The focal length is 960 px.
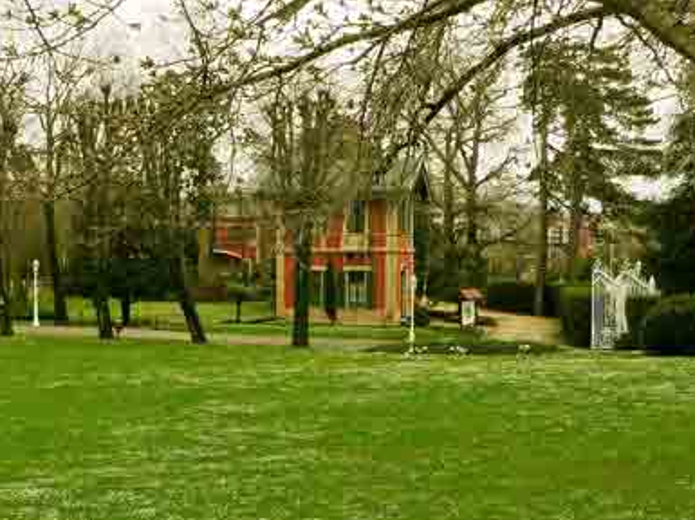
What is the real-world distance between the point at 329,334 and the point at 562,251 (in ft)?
88.7

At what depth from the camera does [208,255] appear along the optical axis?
61.0 metres

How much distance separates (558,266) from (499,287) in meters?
9.97

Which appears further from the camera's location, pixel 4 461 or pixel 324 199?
pixel 4 461

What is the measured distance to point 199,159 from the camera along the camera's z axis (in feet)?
26.9

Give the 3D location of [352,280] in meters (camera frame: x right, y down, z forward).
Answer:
(0.25, 1.07, 47.92)

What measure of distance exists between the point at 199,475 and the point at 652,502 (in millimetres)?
5176

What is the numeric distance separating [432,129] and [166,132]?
3184 mm

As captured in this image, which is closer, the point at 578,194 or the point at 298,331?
the point at 298,331

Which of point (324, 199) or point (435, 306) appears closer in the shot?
point (324, 199)

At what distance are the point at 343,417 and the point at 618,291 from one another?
68.7 feet

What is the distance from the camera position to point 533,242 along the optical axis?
2201 inches

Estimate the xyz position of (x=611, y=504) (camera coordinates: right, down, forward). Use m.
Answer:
(2.67, 2.49, 9.72)

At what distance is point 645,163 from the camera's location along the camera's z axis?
169ft

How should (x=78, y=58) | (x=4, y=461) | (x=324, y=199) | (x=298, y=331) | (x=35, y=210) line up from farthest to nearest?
(x=35, y=210), (x=298, y=331), (x=4, y=461), (x=324, y=199), (x=78, y=58)

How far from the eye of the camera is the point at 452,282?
174ft

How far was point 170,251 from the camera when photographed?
3516 cm

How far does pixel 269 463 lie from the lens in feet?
40.3

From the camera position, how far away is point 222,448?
1338 cm

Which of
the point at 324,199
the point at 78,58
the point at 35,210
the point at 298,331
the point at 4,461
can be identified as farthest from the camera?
the point at 35,210

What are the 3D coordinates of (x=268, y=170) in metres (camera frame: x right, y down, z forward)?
(-2.76, -3.06, 33.16)

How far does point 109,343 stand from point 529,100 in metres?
24.5

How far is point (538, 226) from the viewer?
180ft
